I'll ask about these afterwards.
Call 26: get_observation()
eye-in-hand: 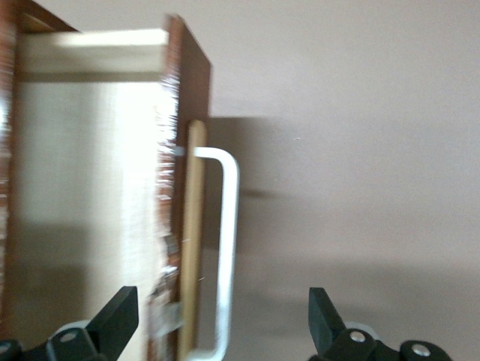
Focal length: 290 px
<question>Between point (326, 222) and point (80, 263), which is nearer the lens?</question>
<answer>Point (80, 263)</answer>
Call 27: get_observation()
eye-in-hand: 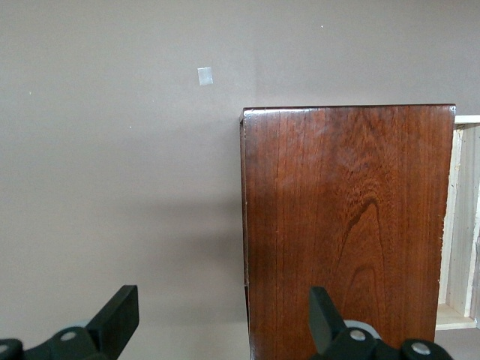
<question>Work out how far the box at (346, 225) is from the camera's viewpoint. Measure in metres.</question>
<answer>0.362 m</answer>
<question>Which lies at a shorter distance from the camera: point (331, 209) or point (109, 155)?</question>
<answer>Point (331, 209)</answer>
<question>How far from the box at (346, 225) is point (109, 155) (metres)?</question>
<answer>0.427 m</answer>
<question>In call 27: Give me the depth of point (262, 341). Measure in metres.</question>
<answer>0.384 m</answer>
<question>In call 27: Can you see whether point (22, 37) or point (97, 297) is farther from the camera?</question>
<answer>Point (97, 297)</answer>
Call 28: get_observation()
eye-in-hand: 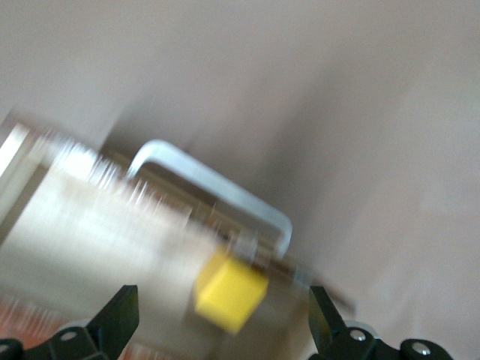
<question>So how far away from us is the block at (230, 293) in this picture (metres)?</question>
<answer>0.270 m</answer>
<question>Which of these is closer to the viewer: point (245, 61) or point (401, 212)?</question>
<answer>Point (245, 61)</answer>
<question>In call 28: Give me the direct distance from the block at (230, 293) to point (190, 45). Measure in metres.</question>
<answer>0.309 m</answer>
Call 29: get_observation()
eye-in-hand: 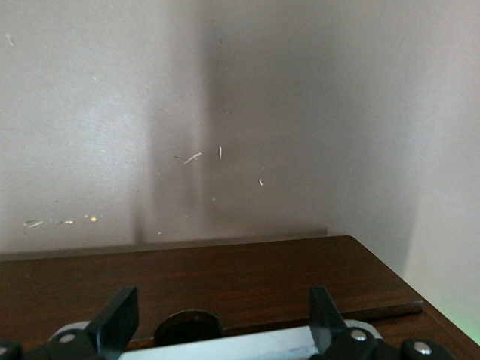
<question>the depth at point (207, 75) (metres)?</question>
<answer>0.230 m</answer>
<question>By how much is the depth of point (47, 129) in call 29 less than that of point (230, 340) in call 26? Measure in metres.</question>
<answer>0.138 m</answer>
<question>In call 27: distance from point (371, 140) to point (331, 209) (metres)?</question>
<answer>0.095 m</answer>
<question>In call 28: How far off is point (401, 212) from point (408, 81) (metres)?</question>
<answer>0.212 m</answer>
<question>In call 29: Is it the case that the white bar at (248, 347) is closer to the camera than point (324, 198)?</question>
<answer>Yes</answer>
